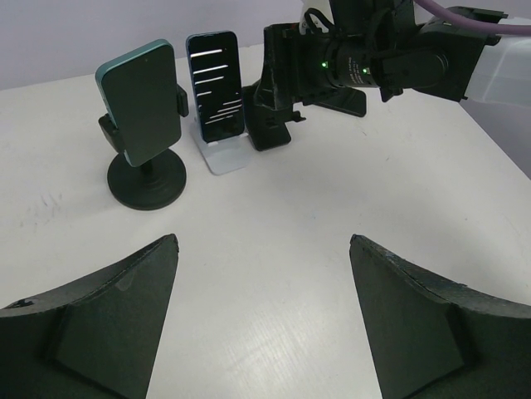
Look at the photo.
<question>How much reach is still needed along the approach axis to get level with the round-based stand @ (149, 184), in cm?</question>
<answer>23.8</answer>
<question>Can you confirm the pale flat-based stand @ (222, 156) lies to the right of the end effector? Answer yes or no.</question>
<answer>no</answer>
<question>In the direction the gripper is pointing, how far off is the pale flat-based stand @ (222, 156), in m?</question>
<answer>0.315</answer>
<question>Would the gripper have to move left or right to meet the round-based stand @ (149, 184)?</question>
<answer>left</answer>
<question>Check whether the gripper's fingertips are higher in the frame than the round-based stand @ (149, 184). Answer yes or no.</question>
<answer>no</answer>
